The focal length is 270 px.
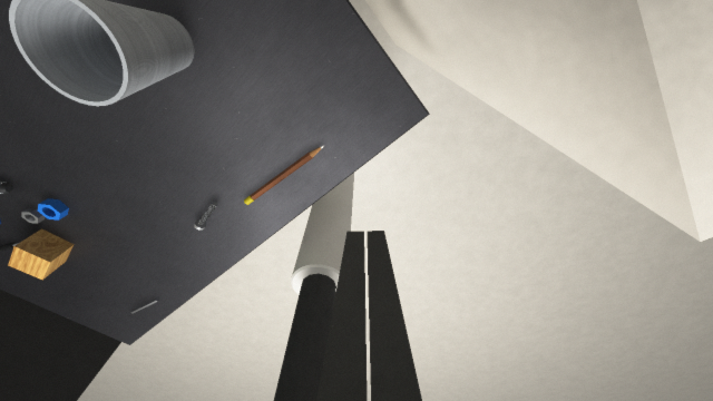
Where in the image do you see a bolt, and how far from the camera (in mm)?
(205, 217), 372 mm

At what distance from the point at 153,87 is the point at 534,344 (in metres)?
2.608

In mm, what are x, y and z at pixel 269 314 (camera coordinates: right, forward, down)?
(-612, 1896, 799)

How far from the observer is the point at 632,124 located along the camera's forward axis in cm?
8.4

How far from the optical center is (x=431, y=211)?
1383 mm

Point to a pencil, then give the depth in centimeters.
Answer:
[282, 175], 33.7 centimeters

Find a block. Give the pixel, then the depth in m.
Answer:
(40, 254), 0.387 m

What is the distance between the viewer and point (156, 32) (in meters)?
0.216

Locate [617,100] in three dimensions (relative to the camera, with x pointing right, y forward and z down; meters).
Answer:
(0.080, 0.083, -0.031)

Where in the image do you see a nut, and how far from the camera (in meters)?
(52,208), 0.367 meters

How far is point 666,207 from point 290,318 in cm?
207.6

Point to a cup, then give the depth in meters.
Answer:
(89, 50), 0.217 meters

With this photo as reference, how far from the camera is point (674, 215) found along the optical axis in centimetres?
9.5

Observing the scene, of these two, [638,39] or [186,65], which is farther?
[186,65]

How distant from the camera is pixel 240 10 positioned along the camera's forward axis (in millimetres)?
252

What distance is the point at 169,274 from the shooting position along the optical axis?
17.87 inches

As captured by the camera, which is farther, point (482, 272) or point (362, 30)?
point (482, 272)

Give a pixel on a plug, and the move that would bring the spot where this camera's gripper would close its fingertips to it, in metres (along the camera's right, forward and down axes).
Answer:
(8, 246), offset (-0.537, 0.317, 0.054)

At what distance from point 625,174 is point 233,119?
1.078 feet

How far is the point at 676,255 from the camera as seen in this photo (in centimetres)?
150.7

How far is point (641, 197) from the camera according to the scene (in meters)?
0.108

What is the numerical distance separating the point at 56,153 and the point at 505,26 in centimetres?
49.0

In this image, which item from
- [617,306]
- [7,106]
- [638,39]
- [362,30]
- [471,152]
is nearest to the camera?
[638,39]
